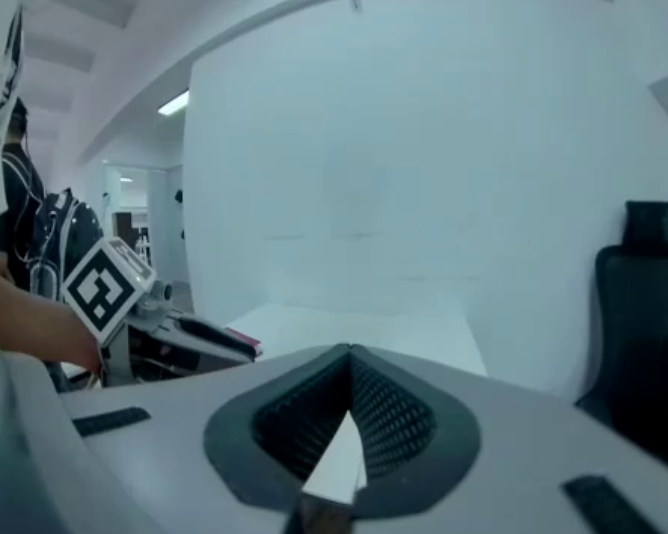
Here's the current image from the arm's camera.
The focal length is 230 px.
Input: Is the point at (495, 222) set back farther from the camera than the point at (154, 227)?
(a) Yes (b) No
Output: (b) No
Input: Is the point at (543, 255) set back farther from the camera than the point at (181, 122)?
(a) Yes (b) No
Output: (b) No
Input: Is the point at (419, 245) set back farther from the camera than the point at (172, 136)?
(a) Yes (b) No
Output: (b) No
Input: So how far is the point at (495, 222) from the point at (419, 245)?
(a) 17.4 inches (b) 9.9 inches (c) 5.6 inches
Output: (b) 9.9 inches
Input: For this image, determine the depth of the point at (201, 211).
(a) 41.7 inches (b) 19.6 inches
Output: (a) 41.7 inches
